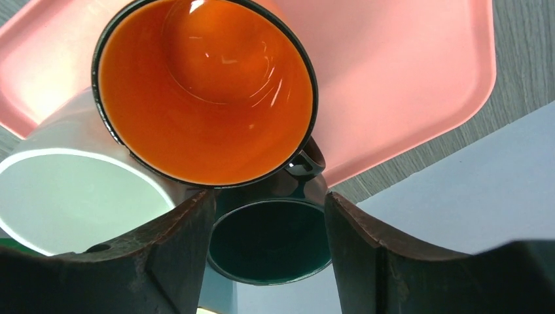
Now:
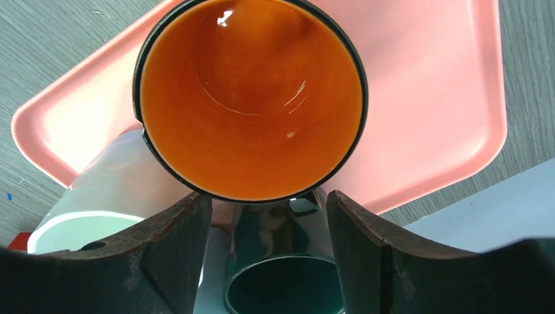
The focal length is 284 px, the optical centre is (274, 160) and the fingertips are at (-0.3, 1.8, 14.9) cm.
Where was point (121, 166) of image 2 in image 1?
[83, 111]
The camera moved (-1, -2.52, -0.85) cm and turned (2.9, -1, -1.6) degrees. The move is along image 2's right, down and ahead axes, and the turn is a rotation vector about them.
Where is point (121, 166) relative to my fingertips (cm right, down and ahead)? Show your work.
Same point in image 1: (83, 111)
Lens distortion: small
Corrected for the turn = (83, 111) rotated by (-2.9, 1, 1.6) degrees = (93, 121)
Parallax in y = 121 - 166 = -45 px
Pixels from centre = 121 - 160 = -39 px
Depth = (focal length * move down - pixels from centre * move ahead) / parallax = (284 * (-2.52) - (-39) * (-0.85)) / (-45) = (-715.68 - 33.15) / (-45) = -748.83 / (-45) = 16.6 cm
Right of the camera = (x - centre x) * depth / focal length = (121 - 274) * 16.6 / 284 = -8.9 cm
Down from the camera = (y - centre y) * depth / focal length = (166 - 160) * 16.6 / 284 = 0.4 cm
From the fingertips = (right, down, depth) - fingertips = (-8.9, 0.4, 16.6) - (-0.3, 1.8, 14.9) = (-8.6, -1.4, 1.7) cm
If I closed now, would that point be between the fingertips? no
